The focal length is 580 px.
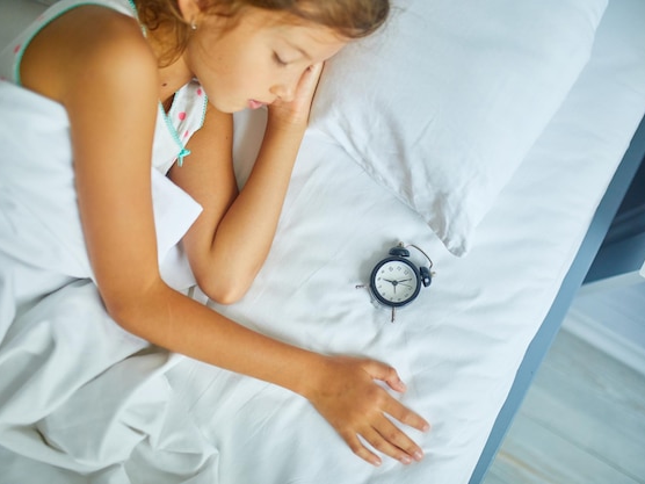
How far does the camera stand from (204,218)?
39.9 inches

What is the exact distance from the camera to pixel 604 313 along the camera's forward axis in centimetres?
145

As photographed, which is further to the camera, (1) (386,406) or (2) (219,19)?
(1) (386,406)

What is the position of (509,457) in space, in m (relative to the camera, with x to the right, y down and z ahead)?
(0.46, 0.53, 1.41)

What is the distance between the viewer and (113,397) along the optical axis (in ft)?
2.73

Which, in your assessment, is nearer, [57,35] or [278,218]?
[57,35]

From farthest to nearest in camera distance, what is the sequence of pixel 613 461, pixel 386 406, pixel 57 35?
pixel 613 461 > pixel 386 406 > pixel 57 35

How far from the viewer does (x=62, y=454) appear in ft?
2.67

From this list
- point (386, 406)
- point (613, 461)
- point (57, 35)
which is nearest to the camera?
point (57, 35)

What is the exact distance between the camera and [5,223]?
0.82 meters

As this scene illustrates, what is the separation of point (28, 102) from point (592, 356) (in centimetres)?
144

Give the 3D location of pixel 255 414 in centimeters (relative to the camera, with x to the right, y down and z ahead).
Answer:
(-10, 26, 89)

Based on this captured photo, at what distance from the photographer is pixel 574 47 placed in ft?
2.99

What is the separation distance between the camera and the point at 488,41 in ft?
2.93

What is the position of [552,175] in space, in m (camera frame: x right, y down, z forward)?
(0.40, -0.12, 1.01)

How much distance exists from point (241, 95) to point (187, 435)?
1.62ft

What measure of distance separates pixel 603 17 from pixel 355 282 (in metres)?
0.67

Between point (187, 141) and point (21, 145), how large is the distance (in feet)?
0.96

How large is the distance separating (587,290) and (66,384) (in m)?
1.06

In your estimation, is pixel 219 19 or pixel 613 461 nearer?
pixel 219 19

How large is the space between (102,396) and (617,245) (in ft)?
3.78

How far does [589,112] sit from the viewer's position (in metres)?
1.03

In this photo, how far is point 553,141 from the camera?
1022mm
